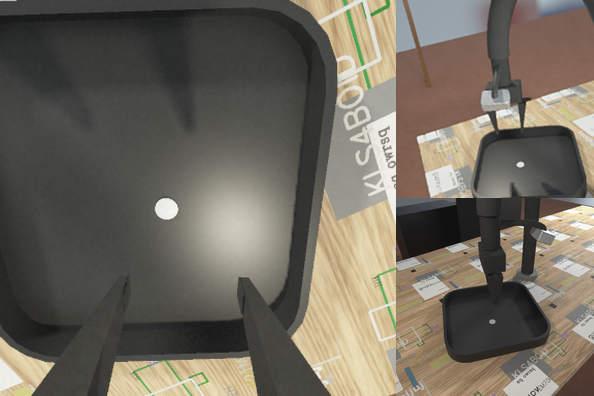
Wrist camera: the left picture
**Let me know the depth of the tray at (121,137). I need it in mm. Digits only.**
261

**distance camera the coin at (166,208)
I need it in mm. Digits only.**
284

**Say how far the spot at (383,83) is from the coin at (166,208). I need it in mm. Digits only.**
202

**Depth to the spot at (287,59), please. I need it in mm. Digits only.**
244

**Check: the spot at (175,299) nearer than 640 millimeters to camera? Yes or no?**
yes

**Give the depth of the spot at (99,126) relative to the camera. I need it in mm. Digits only.**
256

**If I'm looking through this camera, how far away is the spot at (373,132), in mm? Digits only.**
271

**What distance is there between the tray at (121,137) and the spot at (175,299), in mm? Digits only.**
170

